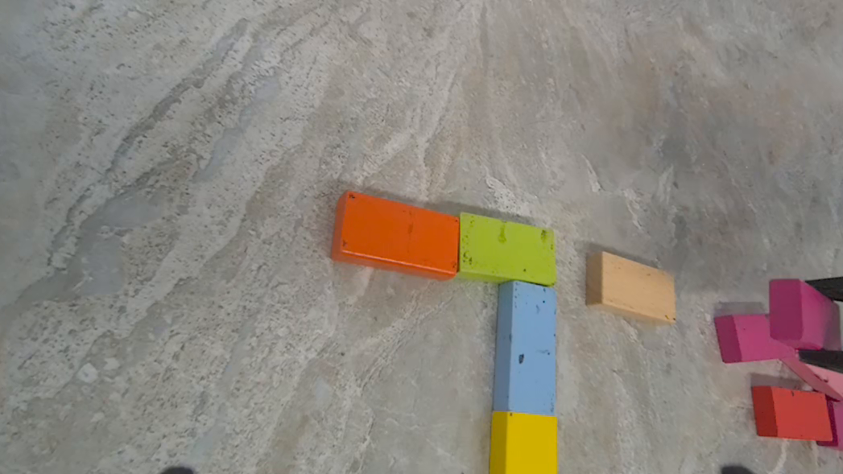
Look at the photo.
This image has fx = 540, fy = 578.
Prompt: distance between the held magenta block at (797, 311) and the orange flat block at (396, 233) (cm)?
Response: 20.4 centimeters

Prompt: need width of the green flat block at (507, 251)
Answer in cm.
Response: 3.0 centimeters

